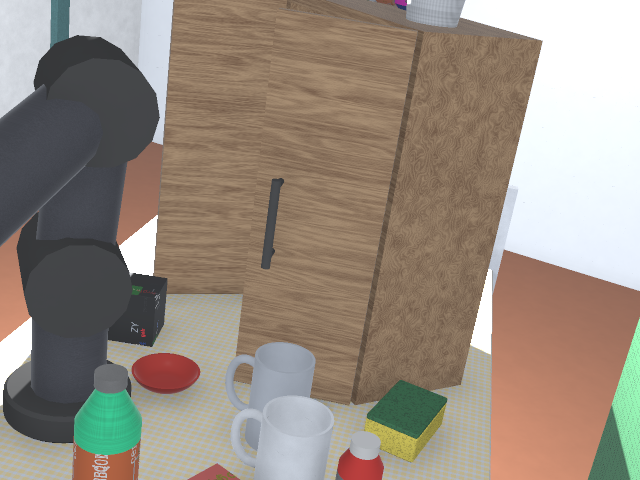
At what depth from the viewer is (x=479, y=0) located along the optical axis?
3.440 metres

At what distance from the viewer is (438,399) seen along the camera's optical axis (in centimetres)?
103.0

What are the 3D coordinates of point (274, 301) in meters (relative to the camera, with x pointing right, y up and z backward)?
(-0.057, -0.077, -1.023)

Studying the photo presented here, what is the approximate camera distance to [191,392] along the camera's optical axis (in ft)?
3.407

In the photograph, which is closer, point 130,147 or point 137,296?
point 130,147

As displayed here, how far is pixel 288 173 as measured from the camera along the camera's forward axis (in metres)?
0.962

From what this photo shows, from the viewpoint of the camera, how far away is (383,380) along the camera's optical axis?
1072mm

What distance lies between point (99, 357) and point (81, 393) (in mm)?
45

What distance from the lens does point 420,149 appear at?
951 mm

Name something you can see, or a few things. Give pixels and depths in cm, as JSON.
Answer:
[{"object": "sponge", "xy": [406, 419], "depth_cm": 97.8}]

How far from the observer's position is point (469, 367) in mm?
1201

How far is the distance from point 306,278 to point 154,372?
240mm

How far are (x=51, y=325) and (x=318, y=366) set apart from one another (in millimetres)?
343

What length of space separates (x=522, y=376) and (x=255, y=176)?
5.447ft

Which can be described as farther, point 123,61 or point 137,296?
point 137,296

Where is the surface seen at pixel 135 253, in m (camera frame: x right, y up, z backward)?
(-0.316, -0.023, -1.405)

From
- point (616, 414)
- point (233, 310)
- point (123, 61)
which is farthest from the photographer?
point (616, 414)

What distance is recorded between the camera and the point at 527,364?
270.5 centimetres
